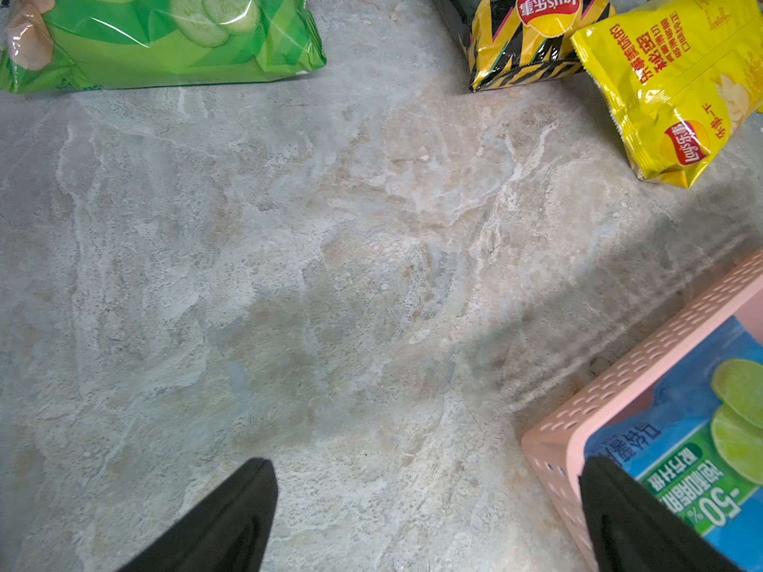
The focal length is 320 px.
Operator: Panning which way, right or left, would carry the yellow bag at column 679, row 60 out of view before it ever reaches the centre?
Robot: Left.
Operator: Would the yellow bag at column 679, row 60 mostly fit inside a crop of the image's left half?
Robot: No.
